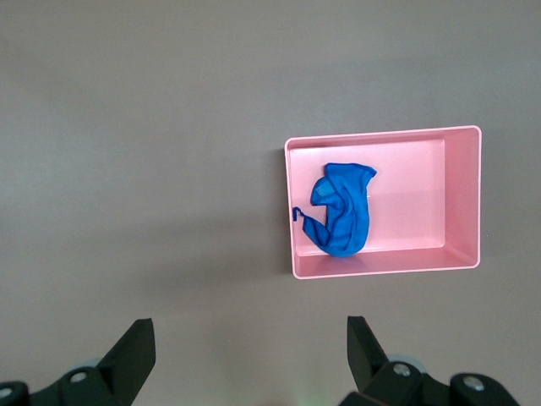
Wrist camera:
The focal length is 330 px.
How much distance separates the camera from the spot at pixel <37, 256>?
26.6 inches
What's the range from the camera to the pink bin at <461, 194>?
23.0 inches
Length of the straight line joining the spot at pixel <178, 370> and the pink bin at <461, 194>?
26.5 inches
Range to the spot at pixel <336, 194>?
24.3 inches
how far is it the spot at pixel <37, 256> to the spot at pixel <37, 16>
18.5 inches
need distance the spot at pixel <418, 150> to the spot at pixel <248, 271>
16.1 inches
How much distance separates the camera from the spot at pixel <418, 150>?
24.6 inches
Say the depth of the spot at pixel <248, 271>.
26.3 inches
